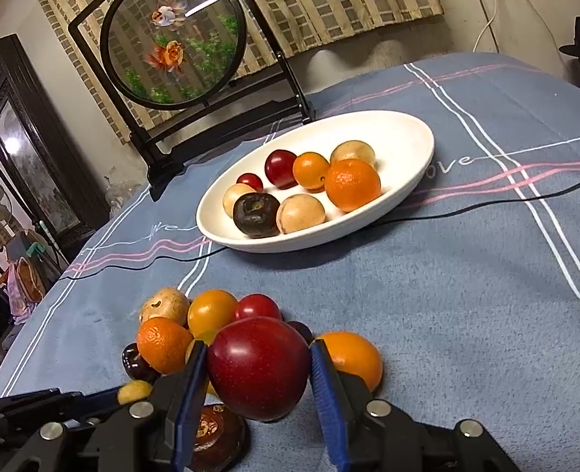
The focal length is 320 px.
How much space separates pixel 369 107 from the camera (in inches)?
18.18

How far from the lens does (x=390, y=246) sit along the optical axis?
214 mm

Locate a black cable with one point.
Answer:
(482,205)

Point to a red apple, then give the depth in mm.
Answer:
(258, 369), 98 mm

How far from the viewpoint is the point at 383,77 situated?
563mm

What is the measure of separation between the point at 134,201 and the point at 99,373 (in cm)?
49.3

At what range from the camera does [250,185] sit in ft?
1.123

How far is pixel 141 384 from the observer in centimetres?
17.7

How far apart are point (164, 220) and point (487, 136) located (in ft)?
1.495

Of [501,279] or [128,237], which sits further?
[128,237]

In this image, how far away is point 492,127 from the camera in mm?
274

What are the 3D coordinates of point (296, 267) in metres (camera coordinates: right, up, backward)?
(0.005, -0.024, -0.246)

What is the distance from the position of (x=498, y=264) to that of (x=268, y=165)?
250 mm

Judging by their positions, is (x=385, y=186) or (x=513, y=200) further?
(x=385, y=186)

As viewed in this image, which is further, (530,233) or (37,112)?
(37,112)

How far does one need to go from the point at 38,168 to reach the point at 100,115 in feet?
1.619

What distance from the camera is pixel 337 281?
0.698 ft

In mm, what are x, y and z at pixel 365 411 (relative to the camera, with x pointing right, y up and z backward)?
(21, -45, -73)

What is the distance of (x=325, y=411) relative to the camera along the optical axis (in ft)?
0.270

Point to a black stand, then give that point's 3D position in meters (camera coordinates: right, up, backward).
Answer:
[173,43], at (-0.206, 0.370, -0.489)
